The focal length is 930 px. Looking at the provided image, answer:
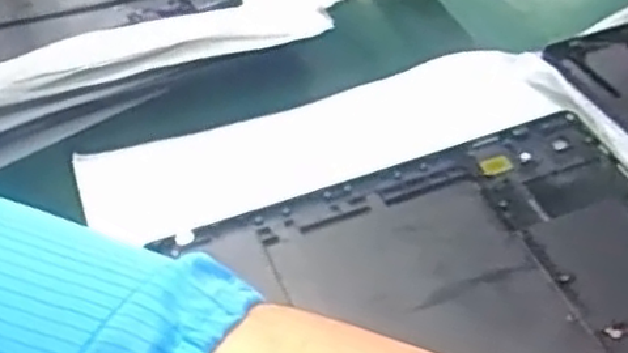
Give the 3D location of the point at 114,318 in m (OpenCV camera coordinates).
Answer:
(-0.068, 0.048, 0.314)

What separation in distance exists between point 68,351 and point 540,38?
15.31 inches

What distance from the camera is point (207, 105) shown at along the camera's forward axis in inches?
20.39

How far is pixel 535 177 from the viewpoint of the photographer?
469 millimetres

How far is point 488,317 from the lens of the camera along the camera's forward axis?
408mm

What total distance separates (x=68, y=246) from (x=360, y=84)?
23.9cm

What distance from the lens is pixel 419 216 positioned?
17.76 inches

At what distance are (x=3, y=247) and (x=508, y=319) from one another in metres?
0.21

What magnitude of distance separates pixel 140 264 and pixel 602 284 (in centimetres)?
20.4

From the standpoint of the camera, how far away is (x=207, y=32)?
52.4cm

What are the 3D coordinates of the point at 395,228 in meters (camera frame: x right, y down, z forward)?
(0.039, 0.025, 0.449)

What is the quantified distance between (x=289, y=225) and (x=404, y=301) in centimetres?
7.1

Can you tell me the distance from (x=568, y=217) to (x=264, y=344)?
0.19 m

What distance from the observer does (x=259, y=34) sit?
529 millimetres

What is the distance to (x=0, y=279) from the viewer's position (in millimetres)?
332

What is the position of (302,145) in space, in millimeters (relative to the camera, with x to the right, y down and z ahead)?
(-7, -19, 574)

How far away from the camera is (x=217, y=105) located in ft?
1.70

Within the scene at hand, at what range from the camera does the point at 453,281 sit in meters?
0.42
